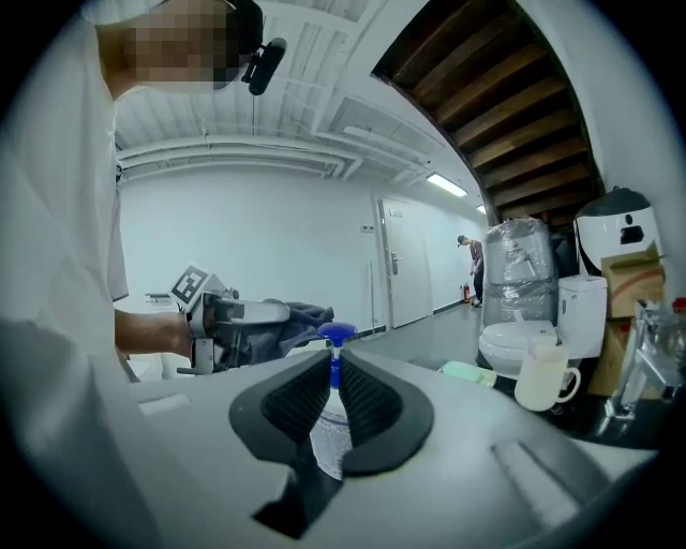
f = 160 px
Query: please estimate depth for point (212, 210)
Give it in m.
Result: 1.493 m
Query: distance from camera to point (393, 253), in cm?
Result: 232.0 cm
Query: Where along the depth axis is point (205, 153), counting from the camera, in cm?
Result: 119.2 cm
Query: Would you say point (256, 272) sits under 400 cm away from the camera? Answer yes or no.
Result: yes
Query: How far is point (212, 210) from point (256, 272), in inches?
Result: 35.0 in
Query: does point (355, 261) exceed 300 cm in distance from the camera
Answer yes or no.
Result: no
